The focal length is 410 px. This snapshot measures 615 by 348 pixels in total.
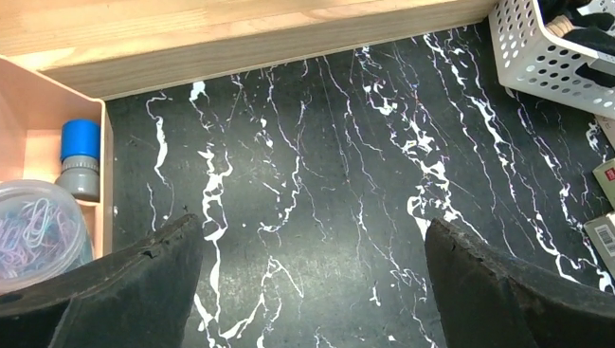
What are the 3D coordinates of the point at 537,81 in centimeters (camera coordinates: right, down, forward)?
(26.0, -10.5, 45.2)

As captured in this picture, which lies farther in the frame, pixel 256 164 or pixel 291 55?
pixel 291 55

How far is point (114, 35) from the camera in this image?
1.228ft

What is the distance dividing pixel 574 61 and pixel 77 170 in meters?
0.474

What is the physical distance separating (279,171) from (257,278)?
0.317ft

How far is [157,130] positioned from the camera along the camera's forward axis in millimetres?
354

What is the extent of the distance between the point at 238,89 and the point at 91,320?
333 mm

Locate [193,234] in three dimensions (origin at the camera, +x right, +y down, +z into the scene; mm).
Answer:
(-38, 21, 140)

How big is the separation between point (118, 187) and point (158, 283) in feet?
0.794

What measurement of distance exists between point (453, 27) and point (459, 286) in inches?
18.95

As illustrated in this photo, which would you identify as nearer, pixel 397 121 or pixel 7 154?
pixel 7 154

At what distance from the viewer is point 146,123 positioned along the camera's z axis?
0.353 metres

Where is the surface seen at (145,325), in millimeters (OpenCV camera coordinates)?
(-40, 37, 101)

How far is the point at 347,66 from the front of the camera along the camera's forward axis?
442 mm

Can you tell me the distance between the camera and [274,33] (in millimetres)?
375

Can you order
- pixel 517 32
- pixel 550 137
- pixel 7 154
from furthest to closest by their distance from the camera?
1. pixel 550 137
2. pixel 517 32
3. pixel 7 154

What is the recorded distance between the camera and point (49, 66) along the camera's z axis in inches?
11.59

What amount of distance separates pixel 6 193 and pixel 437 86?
0.411 m

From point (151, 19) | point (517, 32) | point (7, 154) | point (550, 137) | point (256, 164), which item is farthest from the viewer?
point (550, 137)

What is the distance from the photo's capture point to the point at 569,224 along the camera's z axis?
43.2 cm

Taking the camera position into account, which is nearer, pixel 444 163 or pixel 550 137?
pixel 444 163

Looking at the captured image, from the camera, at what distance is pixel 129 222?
1.035 ft

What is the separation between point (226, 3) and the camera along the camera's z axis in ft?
1.399
